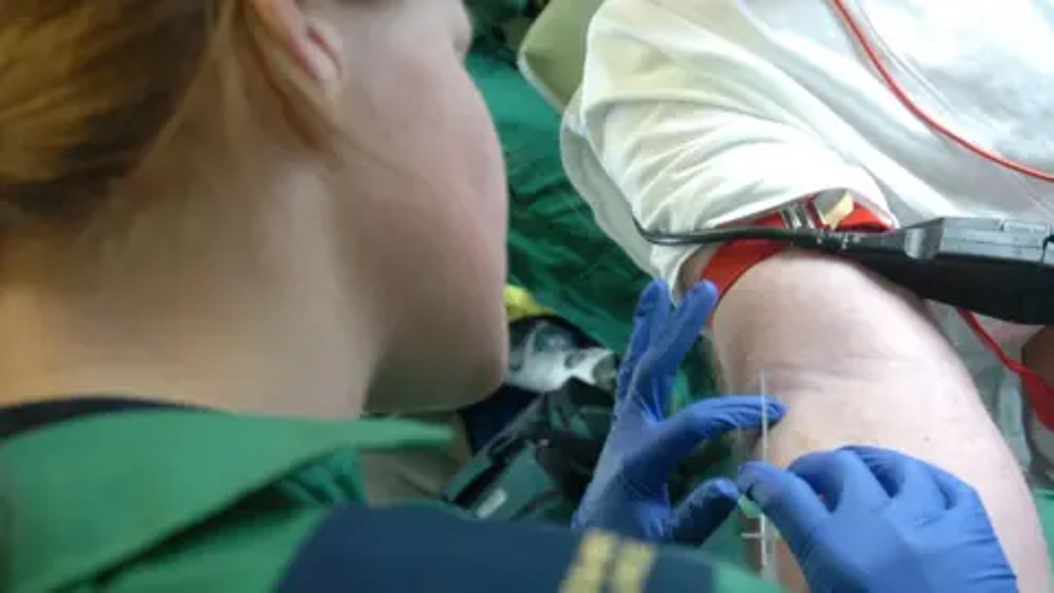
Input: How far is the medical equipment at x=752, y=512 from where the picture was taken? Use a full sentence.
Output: In camera coordinates, the medical equipment at x=752, y=512 has a depth of 43.9 in.
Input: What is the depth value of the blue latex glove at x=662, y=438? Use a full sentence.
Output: From the lens, the blue latex glove at x=662, y=438 is about 44.1 in away.
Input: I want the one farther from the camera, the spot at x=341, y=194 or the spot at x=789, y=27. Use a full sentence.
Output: Between the spot at x=341, y=194 and the spot at x=789, y=27, the object deeper in the scene is the spot at x=789, y=27.
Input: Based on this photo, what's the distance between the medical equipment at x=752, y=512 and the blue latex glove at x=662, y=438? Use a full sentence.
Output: In the real scene, the medical equipment at x=752, y=512 and the blue latex glove at x=662, y=438 are separated by 2.6 in, point to point.
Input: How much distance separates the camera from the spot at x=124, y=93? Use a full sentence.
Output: Along the camera's viewing axis, the spot at x=124, y=93 is 32.1 in out.
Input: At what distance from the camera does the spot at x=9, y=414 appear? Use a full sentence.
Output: From the viewpoint of this photo, the spot at x=9, y=414 is 32.3 in away.
